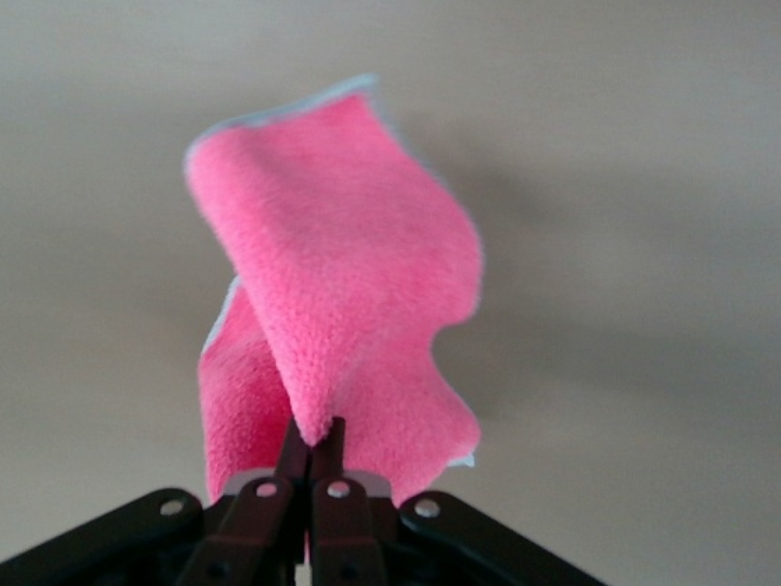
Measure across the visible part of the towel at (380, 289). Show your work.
Actual size ≈ 9.0 cm
Edges: (225, 299), (479, 283)
Apparent size = √((479 - 225)² + (299 - 283)²) = 255 px
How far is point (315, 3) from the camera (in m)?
0.31
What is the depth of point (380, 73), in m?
0.32
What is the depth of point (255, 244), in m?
0.16
